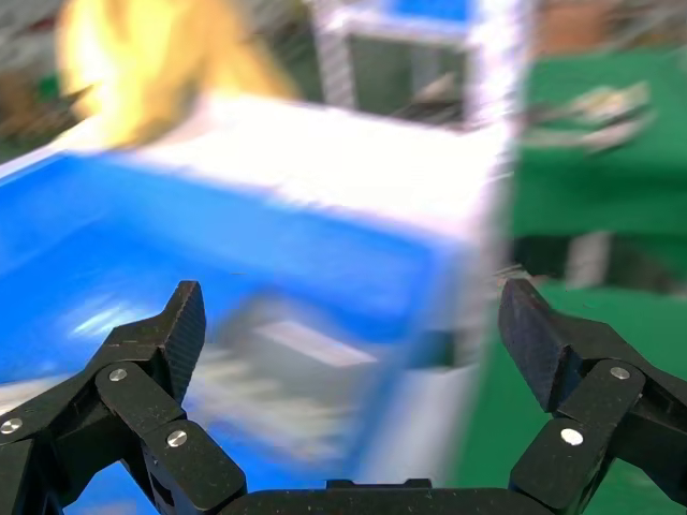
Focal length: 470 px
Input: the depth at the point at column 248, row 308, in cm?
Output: ~42.5 centimeters
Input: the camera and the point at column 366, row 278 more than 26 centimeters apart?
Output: yes
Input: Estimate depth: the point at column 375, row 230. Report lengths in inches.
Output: ~13.7 inches
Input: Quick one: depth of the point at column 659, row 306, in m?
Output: ~0.726 meters
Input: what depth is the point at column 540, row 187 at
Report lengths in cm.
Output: ~129.4 centimeters
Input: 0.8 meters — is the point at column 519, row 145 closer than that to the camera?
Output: no
